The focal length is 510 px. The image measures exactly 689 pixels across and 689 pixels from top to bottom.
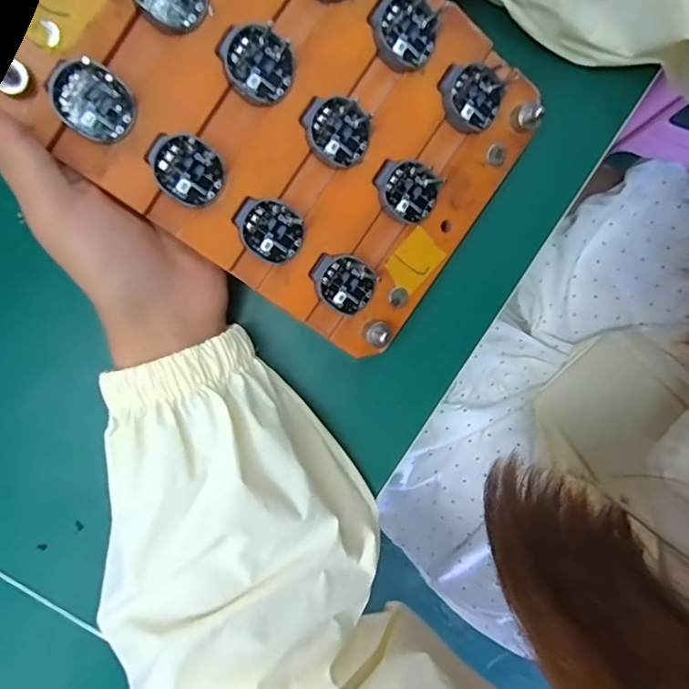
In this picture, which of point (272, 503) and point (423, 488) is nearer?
point (272, 503)

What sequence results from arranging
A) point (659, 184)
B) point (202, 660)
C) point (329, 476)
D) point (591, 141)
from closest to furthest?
point (202, 660) < point (329, 476) < point (591, 141) < point (659, 184)

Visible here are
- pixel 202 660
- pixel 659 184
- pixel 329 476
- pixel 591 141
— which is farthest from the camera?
pixel 659 184

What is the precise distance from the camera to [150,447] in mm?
207

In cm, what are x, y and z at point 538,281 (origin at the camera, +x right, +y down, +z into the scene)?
(15.7, -5.1, 41.2)

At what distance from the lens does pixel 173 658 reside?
20.7cm

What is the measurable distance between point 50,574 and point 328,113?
263mm

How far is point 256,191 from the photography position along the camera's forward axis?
0.215 m

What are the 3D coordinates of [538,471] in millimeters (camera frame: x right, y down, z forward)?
(107, 70, 279)

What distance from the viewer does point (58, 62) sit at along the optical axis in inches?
7.37

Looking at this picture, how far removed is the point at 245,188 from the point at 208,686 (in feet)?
0.668

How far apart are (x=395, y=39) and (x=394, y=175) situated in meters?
0.054

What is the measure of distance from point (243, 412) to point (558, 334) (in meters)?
0.303

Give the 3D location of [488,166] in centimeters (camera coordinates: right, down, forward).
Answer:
(6.7, -8.4, 23.8)

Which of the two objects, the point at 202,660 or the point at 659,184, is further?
the point at 659,184

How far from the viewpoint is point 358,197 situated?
8.94 inches

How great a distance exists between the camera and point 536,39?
245 millimetres

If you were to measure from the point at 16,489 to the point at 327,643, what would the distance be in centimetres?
17.4

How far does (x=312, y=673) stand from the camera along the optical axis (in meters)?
0.220

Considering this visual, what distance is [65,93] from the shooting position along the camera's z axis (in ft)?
0.617

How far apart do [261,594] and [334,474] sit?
0.061 metres

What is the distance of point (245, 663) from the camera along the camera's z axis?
0.207 metres

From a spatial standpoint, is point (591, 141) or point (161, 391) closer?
point (161, 391)
